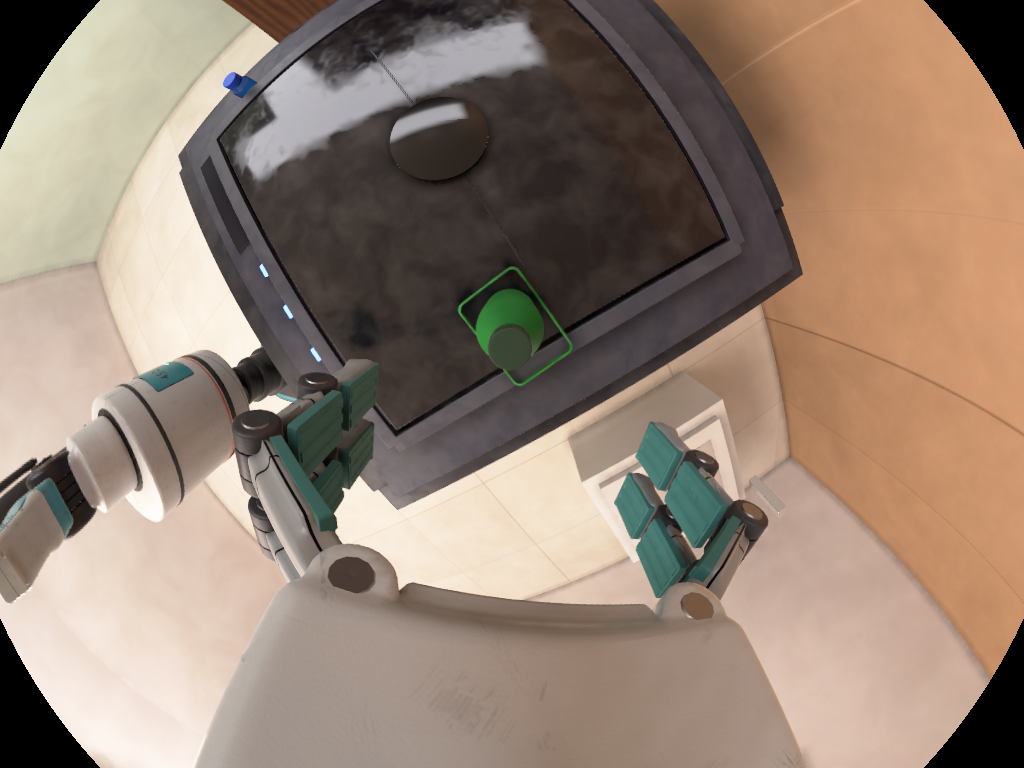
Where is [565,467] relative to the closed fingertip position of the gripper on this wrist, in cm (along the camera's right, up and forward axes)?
(25.1, -36.3, 138.8)

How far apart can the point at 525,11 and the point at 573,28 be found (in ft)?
0.234

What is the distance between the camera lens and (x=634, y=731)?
0.025m

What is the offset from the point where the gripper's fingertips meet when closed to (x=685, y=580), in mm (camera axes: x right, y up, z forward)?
(44, -22, -81)

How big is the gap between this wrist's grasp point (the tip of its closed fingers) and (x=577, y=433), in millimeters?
1359

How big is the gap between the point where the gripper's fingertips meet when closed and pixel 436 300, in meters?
0.301

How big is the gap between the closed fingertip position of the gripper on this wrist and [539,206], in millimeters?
325

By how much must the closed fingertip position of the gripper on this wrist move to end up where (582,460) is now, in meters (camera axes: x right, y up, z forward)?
(0.275, -0.270, 1.125)

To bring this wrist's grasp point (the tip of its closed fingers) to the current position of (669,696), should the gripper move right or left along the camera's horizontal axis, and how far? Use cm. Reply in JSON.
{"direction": "right", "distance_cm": 2.4}

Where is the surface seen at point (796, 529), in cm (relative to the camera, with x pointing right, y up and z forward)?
(145.8, -74.6, 119.3)

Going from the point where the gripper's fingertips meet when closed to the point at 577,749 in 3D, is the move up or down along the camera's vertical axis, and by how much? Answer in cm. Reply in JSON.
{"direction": "down", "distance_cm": 1.7}

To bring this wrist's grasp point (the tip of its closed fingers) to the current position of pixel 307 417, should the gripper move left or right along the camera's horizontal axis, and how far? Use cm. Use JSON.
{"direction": "left", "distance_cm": 5.5}

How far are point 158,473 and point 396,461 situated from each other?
486 mm

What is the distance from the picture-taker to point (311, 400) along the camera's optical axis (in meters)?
0.090

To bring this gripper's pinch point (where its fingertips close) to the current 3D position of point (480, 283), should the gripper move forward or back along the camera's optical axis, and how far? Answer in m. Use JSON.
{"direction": "forward", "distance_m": 0.251}

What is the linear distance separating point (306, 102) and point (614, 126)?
0.425m

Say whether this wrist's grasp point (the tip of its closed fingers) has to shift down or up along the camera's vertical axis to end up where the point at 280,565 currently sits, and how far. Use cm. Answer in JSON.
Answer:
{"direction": "down", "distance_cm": 2.4}

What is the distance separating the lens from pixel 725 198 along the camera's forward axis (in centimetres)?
35.4

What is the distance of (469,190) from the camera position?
35.8 cm

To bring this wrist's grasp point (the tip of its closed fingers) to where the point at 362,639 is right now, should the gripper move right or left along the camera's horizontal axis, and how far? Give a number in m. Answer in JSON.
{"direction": "left", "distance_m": 0.017}
